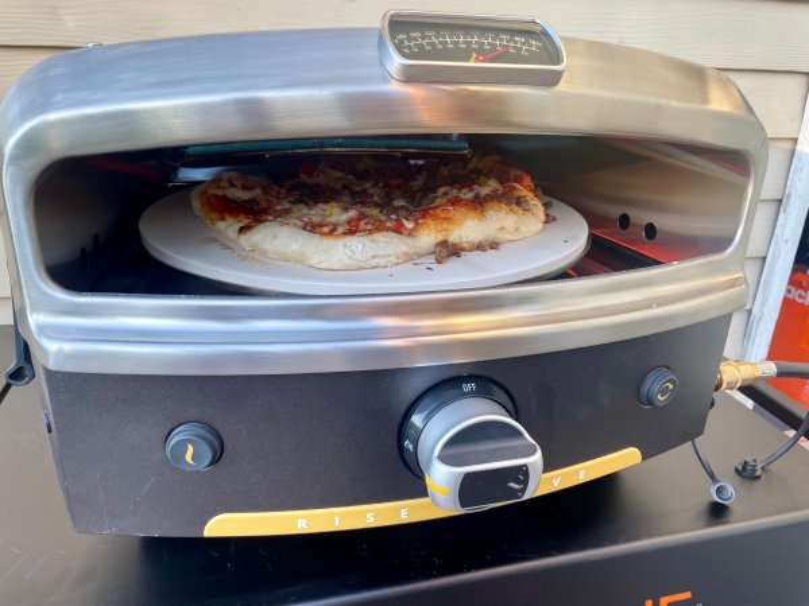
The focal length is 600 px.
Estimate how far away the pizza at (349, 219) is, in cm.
64.7
